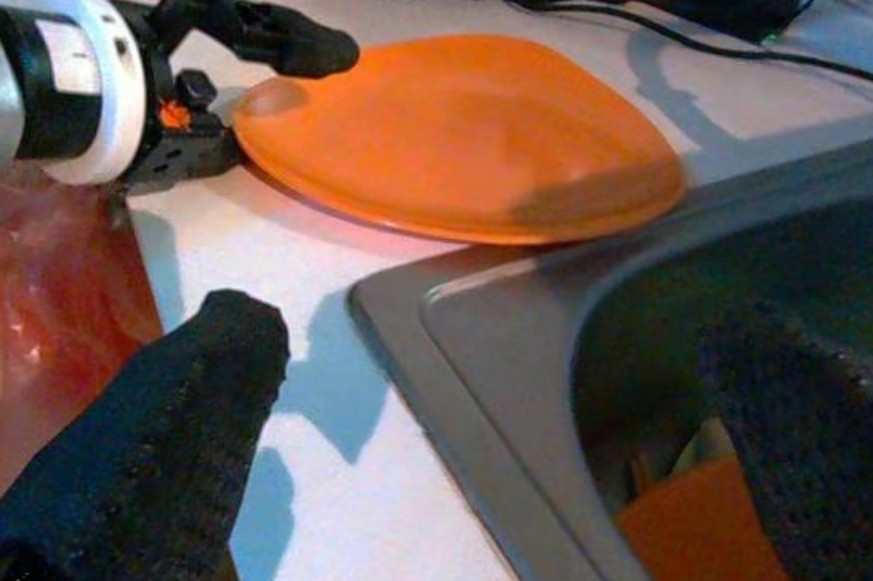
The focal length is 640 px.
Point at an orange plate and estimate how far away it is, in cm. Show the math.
Location: (474, 136)
Edges: (234, 119), (675, 153)
Span in the image = √((675 - 234)² + (153 - 119)²) = 442 px
True span ≈ 23.3 cm
Depth = focal length · true span / span in the image = 640 · 23.3 / 442 = 33.7 cm
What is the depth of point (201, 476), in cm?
7.3
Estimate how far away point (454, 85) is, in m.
0.401
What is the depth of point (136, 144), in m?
0.233
